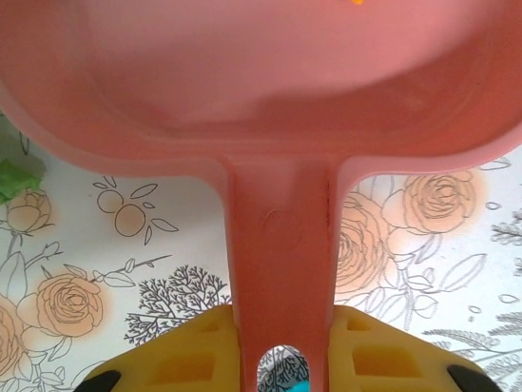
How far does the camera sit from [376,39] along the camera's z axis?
0.108 metres

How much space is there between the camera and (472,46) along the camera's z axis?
102mm

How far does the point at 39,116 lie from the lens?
3.24 inches

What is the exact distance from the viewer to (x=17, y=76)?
0.279ft

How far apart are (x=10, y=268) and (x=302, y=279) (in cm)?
12.7

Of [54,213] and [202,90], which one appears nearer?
[202,90]

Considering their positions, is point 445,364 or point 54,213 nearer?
point 445,364

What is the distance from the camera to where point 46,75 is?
0.314ft

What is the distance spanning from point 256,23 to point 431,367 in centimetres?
9.9

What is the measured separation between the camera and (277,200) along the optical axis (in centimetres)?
7.5

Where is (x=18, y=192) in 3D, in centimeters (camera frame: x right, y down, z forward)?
(-8.4, -0.1, 13.0)

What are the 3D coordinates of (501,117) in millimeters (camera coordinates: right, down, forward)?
(57, -19, 84)

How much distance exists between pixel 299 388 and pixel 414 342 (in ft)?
0.261

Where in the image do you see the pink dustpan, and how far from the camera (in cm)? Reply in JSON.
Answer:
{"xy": [254, 87], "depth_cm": 11.3}

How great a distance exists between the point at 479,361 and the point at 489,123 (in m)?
0.103

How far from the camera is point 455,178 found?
131mm

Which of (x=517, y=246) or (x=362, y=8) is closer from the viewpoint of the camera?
(x=362, y=8)

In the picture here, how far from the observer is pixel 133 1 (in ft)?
0.361
